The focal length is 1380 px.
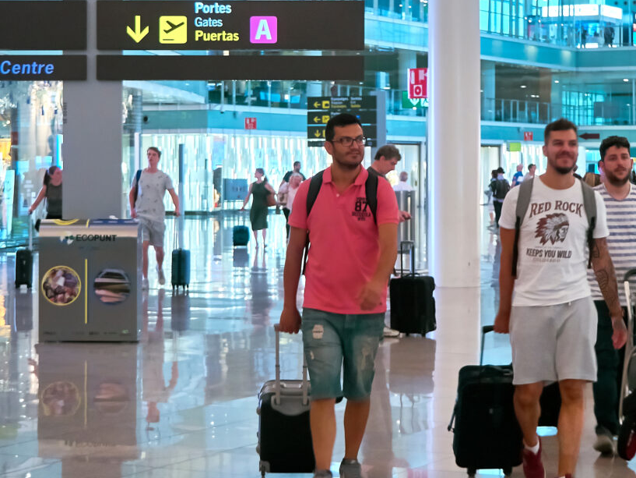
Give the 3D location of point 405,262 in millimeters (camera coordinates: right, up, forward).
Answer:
(1287, -342, 20353)

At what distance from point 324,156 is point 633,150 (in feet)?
80.6

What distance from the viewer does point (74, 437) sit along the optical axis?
7832 mm

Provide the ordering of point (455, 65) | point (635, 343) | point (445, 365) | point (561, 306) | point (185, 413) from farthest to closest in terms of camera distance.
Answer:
point (455, 65) > point (445, 365) > point (185, 413) > point (635, 343) > point (561, 306)

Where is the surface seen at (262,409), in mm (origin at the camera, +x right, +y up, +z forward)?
(-265, -816, 6679)

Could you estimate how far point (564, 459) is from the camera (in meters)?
6.12

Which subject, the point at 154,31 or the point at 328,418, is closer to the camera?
the point at 328,418

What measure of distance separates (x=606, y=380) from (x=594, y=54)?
6464 centimetres

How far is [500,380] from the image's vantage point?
22.0 feet

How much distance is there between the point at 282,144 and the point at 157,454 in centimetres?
4598

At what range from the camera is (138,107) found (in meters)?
38.1

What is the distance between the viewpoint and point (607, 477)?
22.1ft

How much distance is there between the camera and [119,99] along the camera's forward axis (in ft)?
41.5

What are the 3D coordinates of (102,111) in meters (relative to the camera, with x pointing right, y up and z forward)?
(-1.97, 1.16, 12.58)

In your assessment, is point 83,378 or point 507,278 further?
point 83,378

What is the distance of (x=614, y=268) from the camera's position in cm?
691

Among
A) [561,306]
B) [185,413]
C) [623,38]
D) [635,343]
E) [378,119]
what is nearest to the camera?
[561,306]

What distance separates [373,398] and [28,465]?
2.75 m

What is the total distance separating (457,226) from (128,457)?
1054 centimetres

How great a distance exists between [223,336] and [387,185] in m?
6.45

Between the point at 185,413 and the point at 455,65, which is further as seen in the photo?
the point at 455,65

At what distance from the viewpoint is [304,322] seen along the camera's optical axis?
6.22m

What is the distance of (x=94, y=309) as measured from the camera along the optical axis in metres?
12.2
